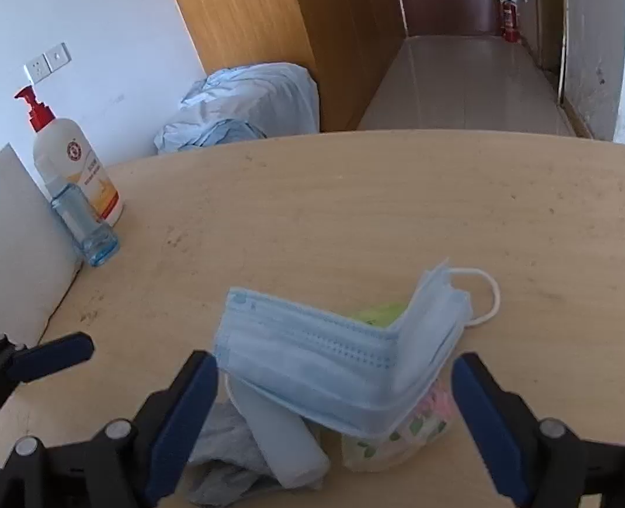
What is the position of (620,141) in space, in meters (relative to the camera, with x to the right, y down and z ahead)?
(1.226, -0.468, 0.985)

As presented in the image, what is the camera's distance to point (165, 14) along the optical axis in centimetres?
127.7

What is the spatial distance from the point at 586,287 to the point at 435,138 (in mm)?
203

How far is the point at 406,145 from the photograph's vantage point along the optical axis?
321 mm

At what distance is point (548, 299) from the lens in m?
0.175

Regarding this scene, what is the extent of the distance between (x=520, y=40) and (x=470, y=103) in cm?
168.9

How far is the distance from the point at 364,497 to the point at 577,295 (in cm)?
16.4

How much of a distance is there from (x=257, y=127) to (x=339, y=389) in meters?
1.214

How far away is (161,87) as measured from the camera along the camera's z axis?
1371mm

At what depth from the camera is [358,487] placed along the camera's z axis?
0.457 feet

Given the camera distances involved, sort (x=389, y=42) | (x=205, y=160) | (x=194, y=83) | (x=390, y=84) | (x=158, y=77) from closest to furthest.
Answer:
(x=205, y=160) < (x=158, y=77) < (x=194, y=83) < (x=390, y=84) < (x=389, y=42)

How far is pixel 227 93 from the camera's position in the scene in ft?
4.433

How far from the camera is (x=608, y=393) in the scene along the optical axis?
12.5 cm

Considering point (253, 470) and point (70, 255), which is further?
point (70, 255)

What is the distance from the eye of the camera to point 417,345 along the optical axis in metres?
0.124

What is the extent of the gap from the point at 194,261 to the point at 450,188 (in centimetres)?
21.5

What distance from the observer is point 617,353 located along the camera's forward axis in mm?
136

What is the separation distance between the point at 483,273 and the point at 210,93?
60.18 inches

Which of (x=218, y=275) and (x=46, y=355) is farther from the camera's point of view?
(x=218, y=275)

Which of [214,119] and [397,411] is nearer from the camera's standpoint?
[397,411]

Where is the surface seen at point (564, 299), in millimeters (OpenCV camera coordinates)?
(147, 26, 171)

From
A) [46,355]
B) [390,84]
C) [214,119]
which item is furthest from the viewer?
[390,84]

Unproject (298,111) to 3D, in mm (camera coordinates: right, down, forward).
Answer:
(-63, -578, 1380)
